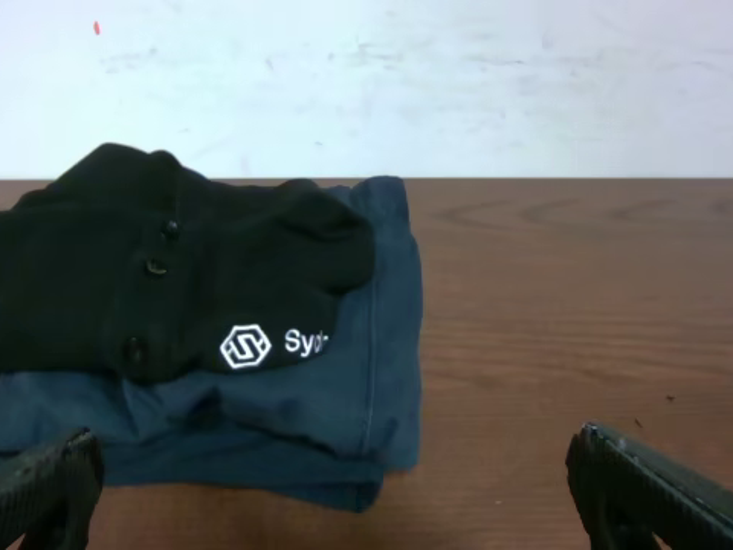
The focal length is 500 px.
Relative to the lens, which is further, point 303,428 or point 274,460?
point 274,460

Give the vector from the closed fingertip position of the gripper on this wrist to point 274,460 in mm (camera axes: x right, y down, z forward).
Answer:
(-42, 62, 159)

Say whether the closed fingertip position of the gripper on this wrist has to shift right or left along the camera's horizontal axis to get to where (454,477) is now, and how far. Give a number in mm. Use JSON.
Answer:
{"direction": "right", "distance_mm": 55}

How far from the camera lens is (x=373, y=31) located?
531 mm

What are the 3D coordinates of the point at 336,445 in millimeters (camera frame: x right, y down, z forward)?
(-14, 80, 233)

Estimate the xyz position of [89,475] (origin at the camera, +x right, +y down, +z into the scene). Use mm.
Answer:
(-51, 37, 88)

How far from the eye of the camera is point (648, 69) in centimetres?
59.1

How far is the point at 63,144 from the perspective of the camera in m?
0.554

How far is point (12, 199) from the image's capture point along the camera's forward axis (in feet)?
1.729

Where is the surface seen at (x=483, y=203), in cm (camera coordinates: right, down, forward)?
(13.2, -8.1, 57.8)

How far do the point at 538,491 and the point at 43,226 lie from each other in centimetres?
30.7

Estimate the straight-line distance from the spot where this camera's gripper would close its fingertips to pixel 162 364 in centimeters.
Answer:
16.2

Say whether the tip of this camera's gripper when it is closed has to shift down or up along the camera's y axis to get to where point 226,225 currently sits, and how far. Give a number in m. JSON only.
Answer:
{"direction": "up", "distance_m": 0.064}

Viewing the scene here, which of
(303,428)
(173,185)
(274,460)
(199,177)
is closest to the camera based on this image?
(303,428)

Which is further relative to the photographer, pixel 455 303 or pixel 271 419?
pixel 455 303

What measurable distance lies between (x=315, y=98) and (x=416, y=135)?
0.128 meters

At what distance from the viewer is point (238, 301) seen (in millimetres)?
253

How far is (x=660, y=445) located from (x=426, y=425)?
141 millimetres

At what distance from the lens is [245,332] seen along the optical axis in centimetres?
24.0

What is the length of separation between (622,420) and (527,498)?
9.5 centimetres

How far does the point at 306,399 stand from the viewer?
0.768ft

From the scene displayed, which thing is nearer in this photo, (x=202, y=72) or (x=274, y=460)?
(x=274, y=460)

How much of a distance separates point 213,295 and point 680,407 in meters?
0.307

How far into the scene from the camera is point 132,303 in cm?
23.5

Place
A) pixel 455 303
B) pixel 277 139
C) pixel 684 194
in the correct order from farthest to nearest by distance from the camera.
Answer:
1. pixel 684 194
2. pixel 277 139
3. pixel 455 303

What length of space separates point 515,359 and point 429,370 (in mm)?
65

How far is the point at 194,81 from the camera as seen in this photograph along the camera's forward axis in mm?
536
